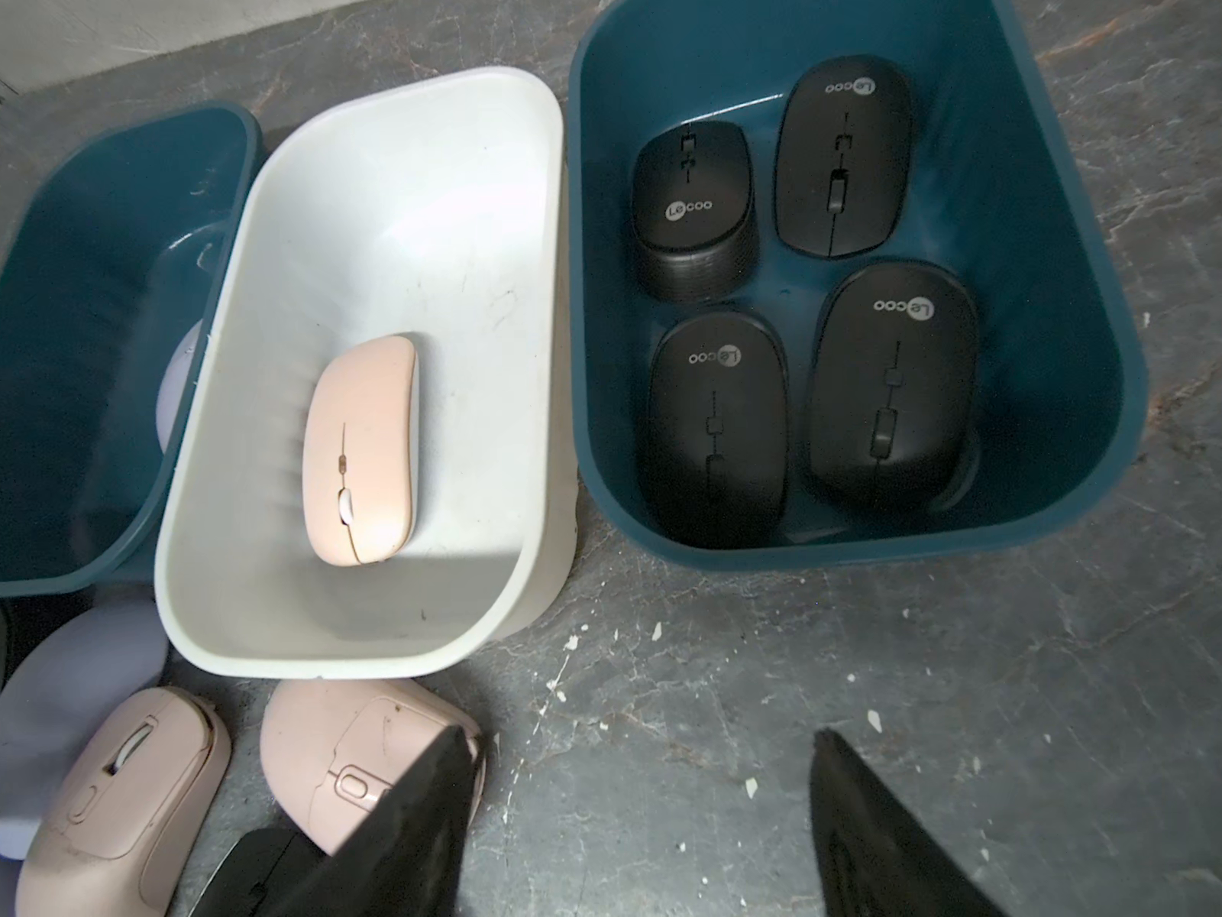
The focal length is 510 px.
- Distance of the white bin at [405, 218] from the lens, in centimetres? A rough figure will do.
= 28
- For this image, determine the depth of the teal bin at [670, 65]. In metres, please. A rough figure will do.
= 0.25
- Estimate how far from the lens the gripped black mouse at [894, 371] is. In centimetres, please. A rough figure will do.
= 19
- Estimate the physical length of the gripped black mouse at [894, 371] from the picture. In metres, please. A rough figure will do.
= 0.09
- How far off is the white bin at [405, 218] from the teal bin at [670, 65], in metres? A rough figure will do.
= 0.16
